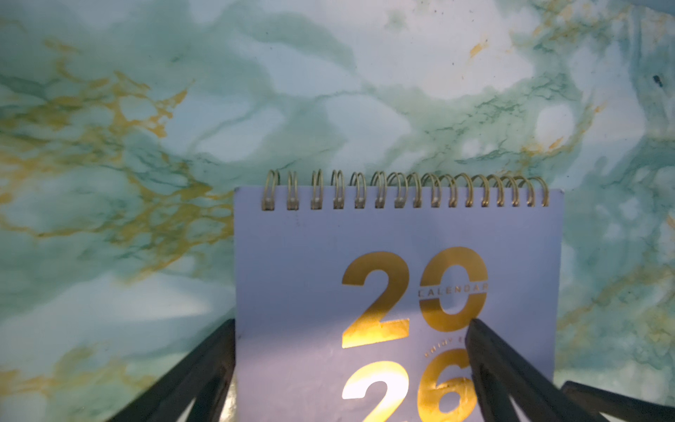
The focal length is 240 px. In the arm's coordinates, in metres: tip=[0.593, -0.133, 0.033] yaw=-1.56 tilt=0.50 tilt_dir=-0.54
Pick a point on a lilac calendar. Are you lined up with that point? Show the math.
Lilac calendar: pixel (398, 234)
Spot straight below the gripper: (347, 328)
Error right in the image ≈ 0.022 m
Error up in the image ≈ 0.036 m
Image right, in the arm's axes = (cos(yaw), sin(yaw)) = (cos(-1.56), sin(-1.56)) = (0.011, -1.000)
Image up, in the arm's axes = (-sin(yaw), cos(yaw)) = (1.000, 0.011)
Move = error right × image right + error up × image up = 0.022 × (0.011, -1.000) + 0.036 × (1.000, 0.011) = (0.036, -0.022) m
Target = tip + move = (0.593, -0.133) + (0.036, -0.022) = (0.629, -0.155) m
Distance to move = √(0.036² + (-0.022)²) = 0.042 m
Lined up (within 0.02 m)? 0.042 ≥ 0.02, so no
